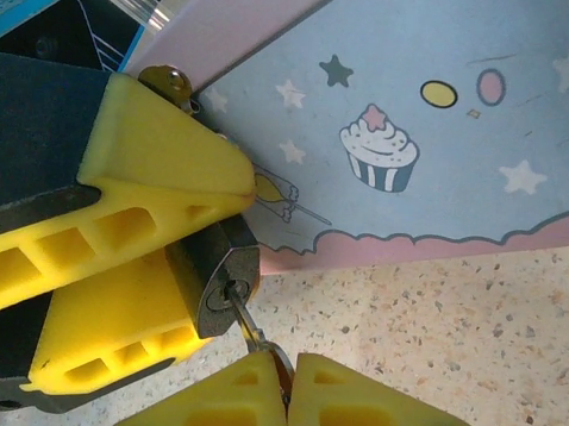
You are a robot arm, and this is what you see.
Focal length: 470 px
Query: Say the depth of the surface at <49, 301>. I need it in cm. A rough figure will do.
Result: That's 12 cm.
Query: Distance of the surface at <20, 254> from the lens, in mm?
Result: Its depth is about 86 mm.
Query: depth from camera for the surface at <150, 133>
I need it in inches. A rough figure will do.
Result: I'd estimate 4 in.
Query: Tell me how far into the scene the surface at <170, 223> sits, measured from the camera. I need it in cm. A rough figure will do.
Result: 9 cm or so.
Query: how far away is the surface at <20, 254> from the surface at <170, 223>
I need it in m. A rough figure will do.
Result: Around 0.03 m.
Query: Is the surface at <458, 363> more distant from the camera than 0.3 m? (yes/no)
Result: no
